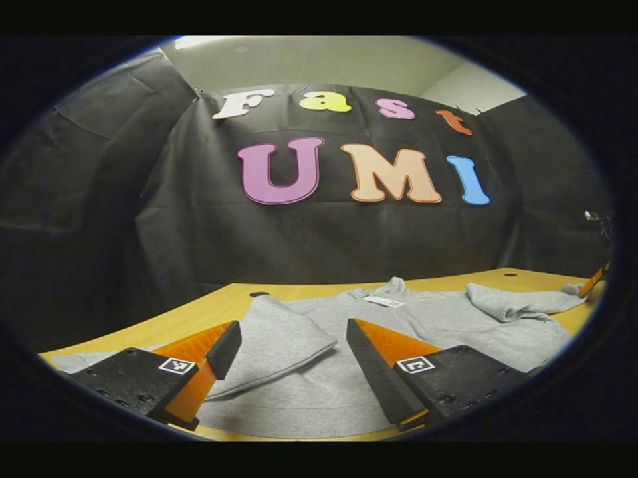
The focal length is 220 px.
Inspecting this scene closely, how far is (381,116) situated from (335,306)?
76.2cm

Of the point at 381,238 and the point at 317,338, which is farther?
the point at 381,238

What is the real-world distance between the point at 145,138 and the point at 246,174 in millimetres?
459

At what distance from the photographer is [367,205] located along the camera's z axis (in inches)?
25.38

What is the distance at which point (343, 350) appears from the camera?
209 mm

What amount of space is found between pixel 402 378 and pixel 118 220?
813 mm

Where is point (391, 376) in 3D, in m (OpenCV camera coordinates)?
(0.034, 0.067, 0.071)

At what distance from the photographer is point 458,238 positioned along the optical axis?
2.176 ft

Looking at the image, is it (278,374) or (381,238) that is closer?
(278,374)

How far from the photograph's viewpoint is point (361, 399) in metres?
0.12

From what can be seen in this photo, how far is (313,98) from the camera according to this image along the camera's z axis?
2.156 feet

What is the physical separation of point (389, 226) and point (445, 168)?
371mm

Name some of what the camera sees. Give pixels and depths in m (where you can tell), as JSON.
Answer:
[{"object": "wooden table", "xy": [203, 312], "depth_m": 0.356}, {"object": "grey long-sleeved garment", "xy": [396, 318]}]

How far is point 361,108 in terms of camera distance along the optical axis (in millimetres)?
664

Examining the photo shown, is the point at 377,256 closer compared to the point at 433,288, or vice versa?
the point at 433,288

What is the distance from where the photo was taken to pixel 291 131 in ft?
2.10

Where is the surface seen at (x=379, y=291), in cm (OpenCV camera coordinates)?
(14.7, 14.1, 48.4)

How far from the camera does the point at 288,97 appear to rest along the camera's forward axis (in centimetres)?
65.3
